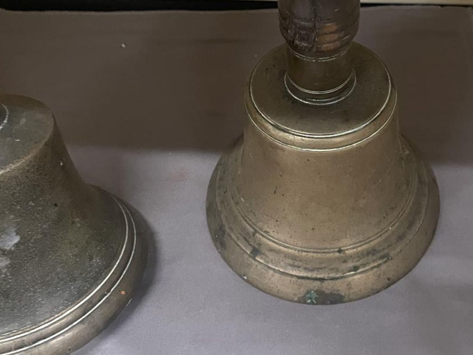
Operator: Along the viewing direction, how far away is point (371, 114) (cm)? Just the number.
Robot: 48.9
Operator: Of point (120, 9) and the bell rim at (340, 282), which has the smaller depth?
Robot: bell rim at (340, 282)
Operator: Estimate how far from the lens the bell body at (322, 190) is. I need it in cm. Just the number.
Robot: 49.8
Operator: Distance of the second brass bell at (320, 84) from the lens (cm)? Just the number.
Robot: 48.5
